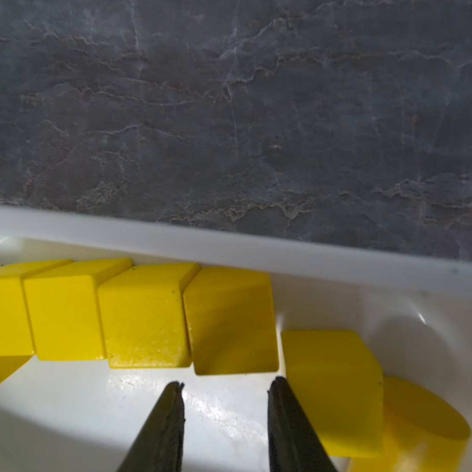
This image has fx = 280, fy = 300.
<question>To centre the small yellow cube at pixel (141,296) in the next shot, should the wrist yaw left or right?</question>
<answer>Left</answer>
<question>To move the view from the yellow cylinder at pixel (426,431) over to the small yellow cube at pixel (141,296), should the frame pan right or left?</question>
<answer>Left</answer>
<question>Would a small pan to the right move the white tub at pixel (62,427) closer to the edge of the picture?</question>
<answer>Yes</answer>
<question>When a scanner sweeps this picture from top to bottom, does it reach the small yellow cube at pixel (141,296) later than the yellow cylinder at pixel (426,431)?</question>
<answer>No</answer>
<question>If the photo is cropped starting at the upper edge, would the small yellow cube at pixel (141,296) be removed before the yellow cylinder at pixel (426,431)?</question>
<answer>Yes</answer>
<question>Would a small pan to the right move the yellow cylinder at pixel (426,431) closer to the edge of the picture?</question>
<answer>No</answer>
